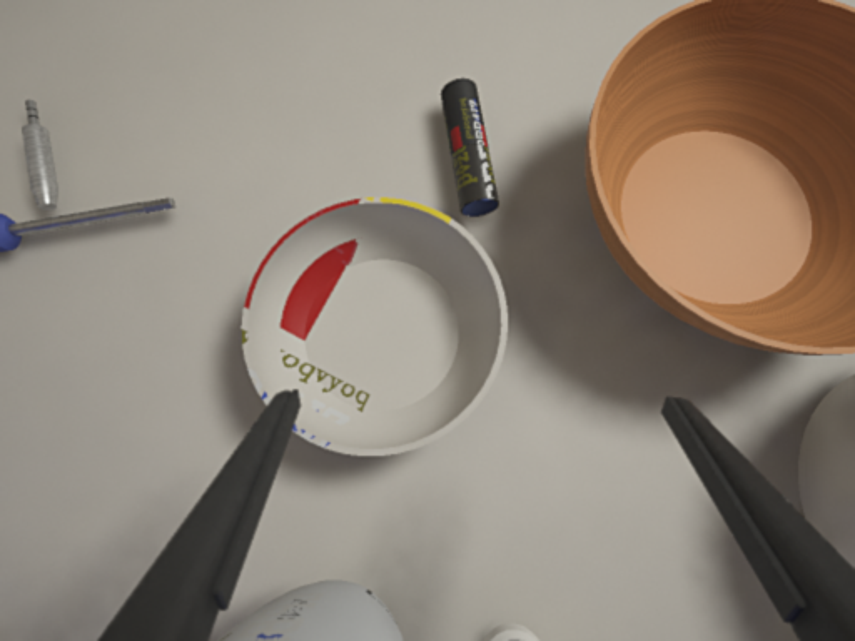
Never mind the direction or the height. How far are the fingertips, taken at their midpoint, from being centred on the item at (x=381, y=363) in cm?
4
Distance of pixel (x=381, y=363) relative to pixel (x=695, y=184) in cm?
13
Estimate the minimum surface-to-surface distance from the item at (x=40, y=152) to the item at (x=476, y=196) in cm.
15
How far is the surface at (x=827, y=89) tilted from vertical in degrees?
31
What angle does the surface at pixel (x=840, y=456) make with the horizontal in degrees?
83
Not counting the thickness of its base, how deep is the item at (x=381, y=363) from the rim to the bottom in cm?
2
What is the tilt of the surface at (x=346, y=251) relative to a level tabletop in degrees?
43
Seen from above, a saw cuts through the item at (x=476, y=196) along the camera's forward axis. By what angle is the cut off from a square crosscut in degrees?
82
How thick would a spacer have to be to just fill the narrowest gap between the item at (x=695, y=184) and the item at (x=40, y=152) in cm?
19
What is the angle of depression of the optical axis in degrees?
77
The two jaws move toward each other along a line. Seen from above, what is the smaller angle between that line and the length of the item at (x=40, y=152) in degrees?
70
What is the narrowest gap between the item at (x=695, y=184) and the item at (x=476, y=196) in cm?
3
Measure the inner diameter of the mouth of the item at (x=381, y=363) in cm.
8
